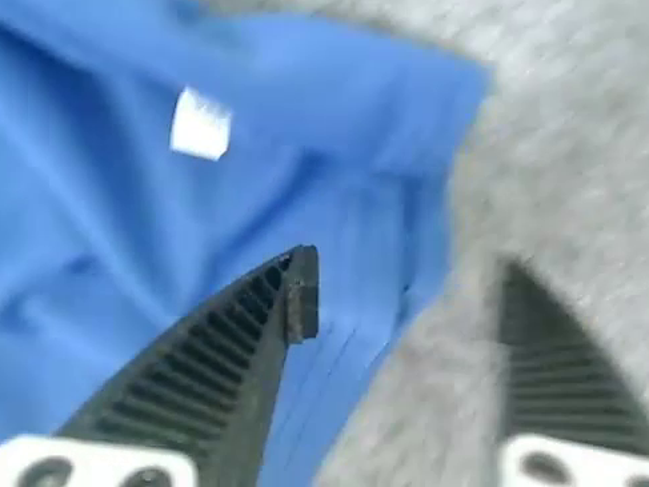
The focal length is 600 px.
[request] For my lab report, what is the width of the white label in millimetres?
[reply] That'd be about 17 mm.
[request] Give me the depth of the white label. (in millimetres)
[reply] Close to 188 mm.
